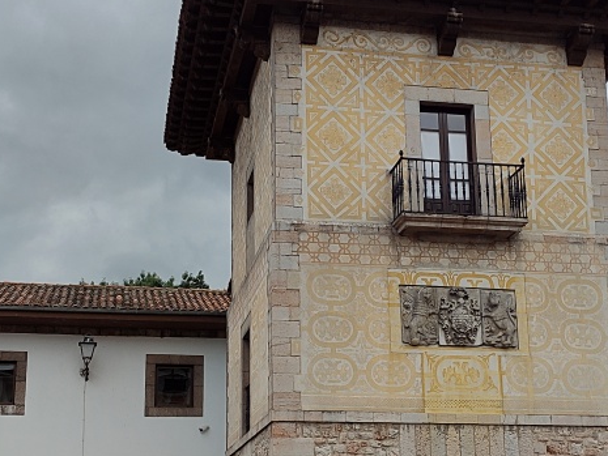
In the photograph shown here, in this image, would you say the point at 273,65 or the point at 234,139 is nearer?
the point at 273,65

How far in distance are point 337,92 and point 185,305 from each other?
815 cm

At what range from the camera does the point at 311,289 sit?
1347 cm

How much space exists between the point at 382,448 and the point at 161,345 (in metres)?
8.55

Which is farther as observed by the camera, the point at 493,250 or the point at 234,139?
the point at 234,139

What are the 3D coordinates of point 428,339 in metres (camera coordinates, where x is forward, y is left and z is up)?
(13.63, -1.73, -1.55)

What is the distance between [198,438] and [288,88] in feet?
28.4

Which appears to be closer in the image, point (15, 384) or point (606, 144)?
point (606, 144)

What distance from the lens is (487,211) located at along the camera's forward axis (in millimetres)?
14203

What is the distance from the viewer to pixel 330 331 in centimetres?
1334

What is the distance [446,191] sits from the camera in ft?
46.8

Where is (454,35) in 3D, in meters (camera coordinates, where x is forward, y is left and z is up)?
(14.87, -2.22, 2.82)

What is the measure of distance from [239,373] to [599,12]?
8.04 meters

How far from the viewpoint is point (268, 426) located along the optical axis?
12995mm

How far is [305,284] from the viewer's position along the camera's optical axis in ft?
44.2

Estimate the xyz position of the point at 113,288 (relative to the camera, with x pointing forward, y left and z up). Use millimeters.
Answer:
(23478, 4563, -1444)

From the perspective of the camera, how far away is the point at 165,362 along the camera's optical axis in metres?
20.3

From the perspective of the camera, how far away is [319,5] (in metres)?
14.2

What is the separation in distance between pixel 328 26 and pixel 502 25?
2705 millimetres

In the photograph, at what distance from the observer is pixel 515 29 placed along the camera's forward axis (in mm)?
15392

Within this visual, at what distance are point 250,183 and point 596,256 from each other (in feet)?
18.8
